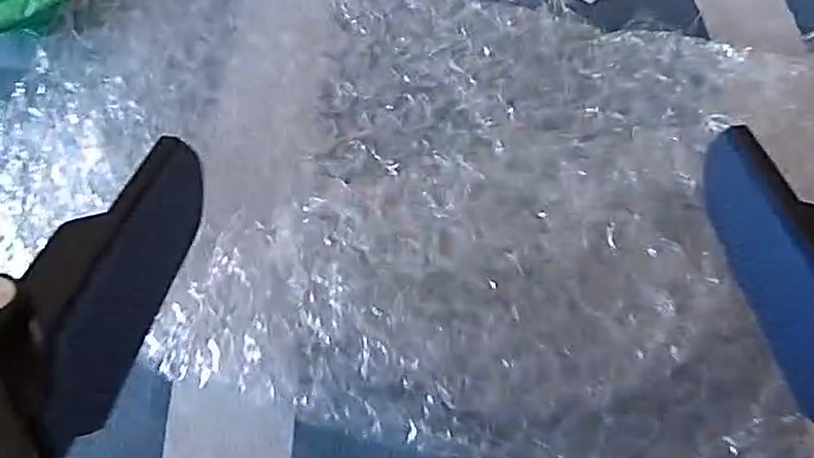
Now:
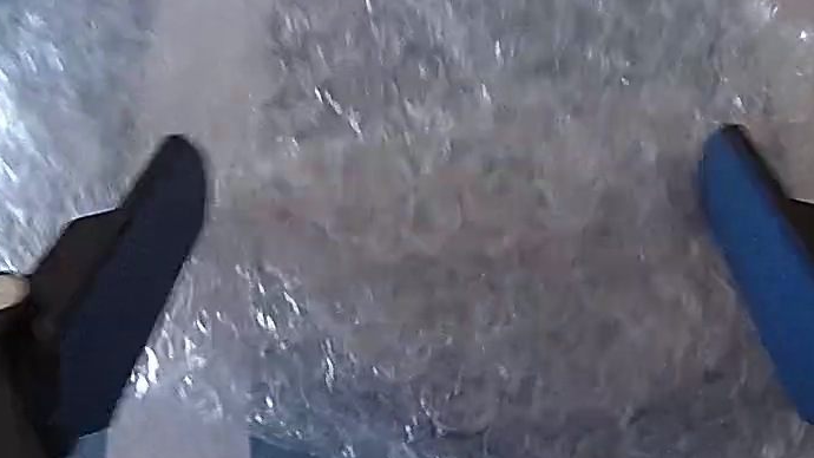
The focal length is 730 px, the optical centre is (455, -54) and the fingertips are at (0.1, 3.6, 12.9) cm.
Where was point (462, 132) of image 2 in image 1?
[480, 176]
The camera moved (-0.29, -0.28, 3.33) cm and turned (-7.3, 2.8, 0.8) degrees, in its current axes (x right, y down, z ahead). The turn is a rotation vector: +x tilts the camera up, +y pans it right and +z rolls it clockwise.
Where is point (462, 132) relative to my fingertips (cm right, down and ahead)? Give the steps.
Same point in image 1: (480, 176)
Lens distortion: too large to triangulate
Depth by eye ~ 13.7 cm
Right of the camera = (x - centre x) * depth / focal length = (462 - 455) * 13.7 / 730 = 0.1 cm
Down from the camera = (y - centre y) * depth / focal length = (132 - (-54)) * 13.7 / 730 = 3.5 cm
From the fingertips = (right, down, depth) - fingertips = (0.1, 3.5, 13.7) - (0.1, 3.6, 12.9) = (0.0, -0.1, 0.8) cm
If I closed now, would that point be between the fingertips? maybe
